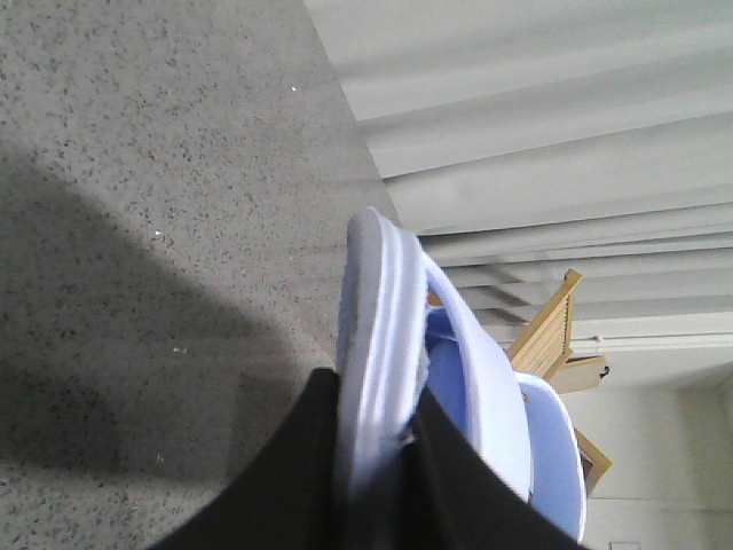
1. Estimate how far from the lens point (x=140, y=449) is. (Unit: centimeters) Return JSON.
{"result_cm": 26.3}
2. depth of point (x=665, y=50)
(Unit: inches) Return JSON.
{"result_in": 22.5}
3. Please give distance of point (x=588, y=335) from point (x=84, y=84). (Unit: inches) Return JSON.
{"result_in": 52.1}
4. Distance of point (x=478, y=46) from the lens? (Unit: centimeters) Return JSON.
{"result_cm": 59.4}
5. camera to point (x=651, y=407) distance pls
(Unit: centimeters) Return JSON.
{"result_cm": 181.6}
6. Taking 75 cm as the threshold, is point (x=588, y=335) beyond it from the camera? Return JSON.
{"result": true}
